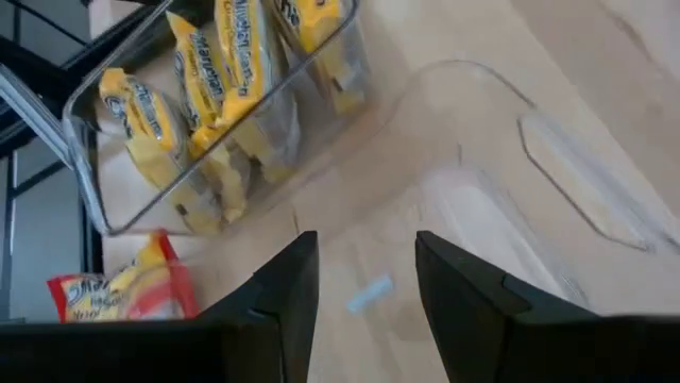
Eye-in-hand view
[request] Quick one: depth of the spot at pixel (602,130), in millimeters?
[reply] around 233 mm
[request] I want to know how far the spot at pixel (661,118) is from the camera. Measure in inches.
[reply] around 8.8 in
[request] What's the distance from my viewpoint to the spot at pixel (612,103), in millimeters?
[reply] around 235 mm
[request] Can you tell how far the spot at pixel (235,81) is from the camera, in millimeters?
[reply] around 230 mm
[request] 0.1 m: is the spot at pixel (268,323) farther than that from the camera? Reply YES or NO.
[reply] NO
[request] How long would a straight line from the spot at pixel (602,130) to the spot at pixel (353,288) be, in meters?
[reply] around 0.208 m
